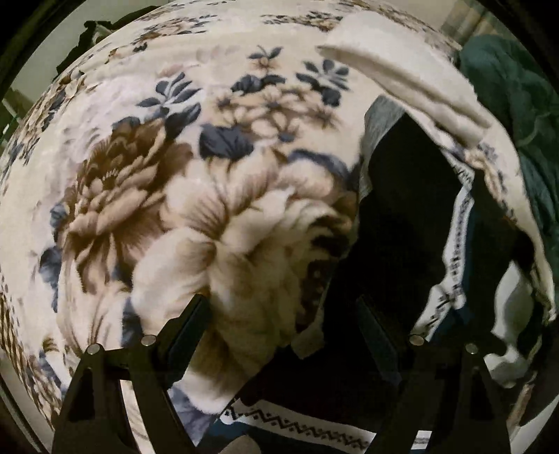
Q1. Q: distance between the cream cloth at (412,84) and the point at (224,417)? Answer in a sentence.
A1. Going straight from the cream cloth at (412,84) to the point at (224,417) covers 351 millimeters.

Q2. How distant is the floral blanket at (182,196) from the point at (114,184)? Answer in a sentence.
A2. The estimated distance from the floral blanket at (182,196) to the point at (114,184) is 58 millimeters.

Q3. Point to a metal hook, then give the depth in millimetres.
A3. No metal hook in view, so I can't say.

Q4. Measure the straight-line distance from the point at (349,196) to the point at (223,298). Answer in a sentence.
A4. The distance from the point at (349,196) to the point at (223,298) is 98 millimeters.

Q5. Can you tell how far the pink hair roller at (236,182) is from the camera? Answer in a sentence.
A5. I can't tell, because I don't see any pink hair roller.

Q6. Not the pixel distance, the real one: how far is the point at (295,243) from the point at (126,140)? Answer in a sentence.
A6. The straight-line distance between the point at (295,243) and the point at (126,140) is 151 millimeters.

